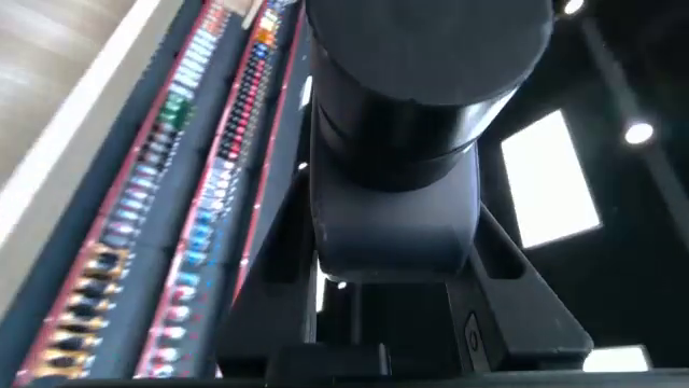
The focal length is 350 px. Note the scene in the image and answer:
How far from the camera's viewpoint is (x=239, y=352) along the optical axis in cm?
6.9

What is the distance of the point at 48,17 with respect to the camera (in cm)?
63.1

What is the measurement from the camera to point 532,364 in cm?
6.8

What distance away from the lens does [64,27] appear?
2.111 ft

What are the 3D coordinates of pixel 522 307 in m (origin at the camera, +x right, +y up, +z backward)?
(0.038, -0.025, -0.076)

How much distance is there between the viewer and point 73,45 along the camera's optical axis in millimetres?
644

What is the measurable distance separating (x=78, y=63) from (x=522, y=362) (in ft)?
2.692

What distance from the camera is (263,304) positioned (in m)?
0.078

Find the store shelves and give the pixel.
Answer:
(184, 248)

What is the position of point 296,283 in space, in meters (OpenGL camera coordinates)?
(-0.012, -0.022, -0.084)

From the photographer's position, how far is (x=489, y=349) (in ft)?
0.247

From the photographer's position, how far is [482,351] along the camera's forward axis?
78 mm
